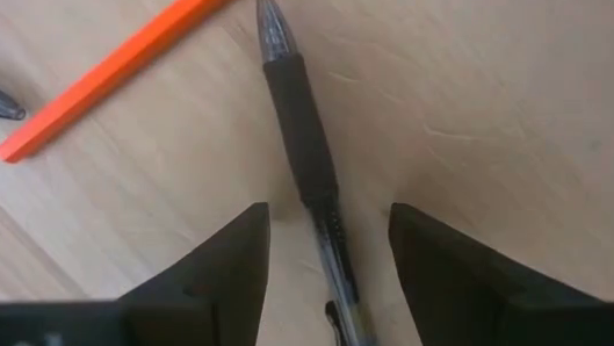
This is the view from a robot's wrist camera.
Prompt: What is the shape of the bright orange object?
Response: Long, thin and straight

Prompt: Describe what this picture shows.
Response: Two dark gripper fingers are positioned on either side of a black pen with a clear barrel on a light brown surface, with a long orange object nearby.

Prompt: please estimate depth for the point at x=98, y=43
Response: Approx. 0.107m

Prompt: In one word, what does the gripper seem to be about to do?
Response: Grasping

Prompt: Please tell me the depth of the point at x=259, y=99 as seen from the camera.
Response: Approx. 0.107m

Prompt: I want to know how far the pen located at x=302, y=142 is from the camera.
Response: Approx. 0.100m

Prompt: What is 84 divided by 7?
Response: 84 divided by 7 is 12.

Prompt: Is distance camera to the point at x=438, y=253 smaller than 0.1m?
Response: Yes

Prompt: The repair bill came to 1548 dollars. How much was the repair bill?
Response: The repair bill was 1548 dollars.

